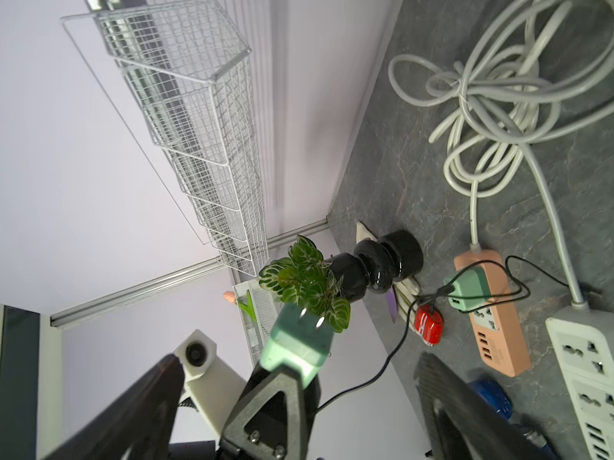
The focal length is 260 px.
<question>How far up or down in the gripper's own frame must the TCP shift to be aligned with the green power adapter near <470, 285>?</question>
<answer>Down: 12.6 cm.</answer>
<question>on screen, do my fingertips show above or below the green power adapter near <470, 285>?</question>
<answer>Below.</answer>
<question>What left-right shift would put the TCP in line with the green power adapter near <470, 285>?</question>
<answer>Right: 22.0 cm.</answer>
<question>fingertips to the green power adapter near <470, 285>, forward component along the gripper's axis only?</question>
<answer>Approximately 20.3 cm.</answer>
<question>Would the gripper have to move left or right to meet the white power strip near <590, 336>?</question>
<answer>Right.</answer>
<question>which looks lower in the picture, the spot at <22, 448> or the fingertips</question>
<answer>The spot at <22, 448>.</answer>
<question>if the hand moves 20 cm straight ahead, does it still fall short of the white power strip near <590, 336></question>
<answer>Nope.</answer>
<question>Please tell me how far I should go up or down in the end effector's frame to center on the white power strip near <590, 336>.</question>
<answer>Down: 11.4 cm.</answer>
